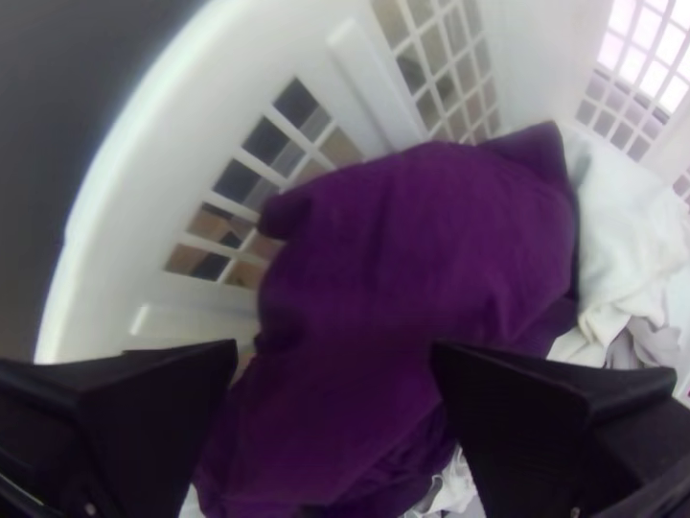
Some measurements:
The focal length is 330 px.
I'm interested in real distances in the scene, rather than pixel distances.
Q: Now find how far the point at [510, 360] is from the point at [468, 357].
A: 1.4 cm
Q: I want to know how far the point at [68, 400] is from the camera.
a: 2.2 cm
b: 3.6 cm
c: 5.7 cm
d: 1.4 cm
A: b
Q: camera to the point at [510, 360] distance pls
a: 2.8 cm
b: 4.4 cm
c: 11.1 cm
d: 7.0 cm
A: d
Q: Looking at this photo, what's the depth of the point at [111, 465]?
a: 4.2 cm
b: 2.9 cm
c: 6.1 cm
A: a
